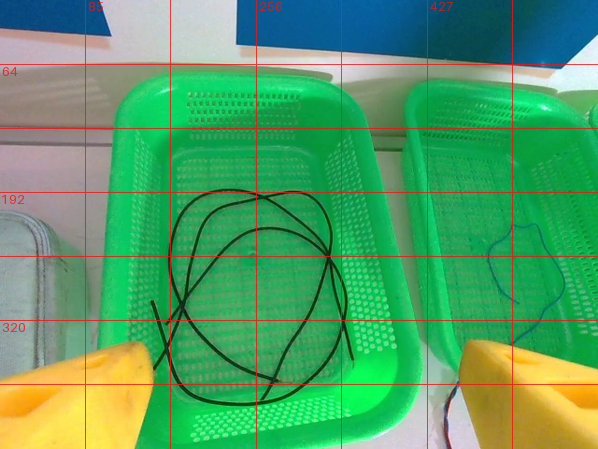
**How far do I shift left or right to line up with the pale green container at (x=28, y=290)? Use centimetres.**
left 22.5

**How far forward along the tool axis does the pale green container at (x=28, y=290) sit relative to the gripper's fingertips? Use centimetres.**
17.4

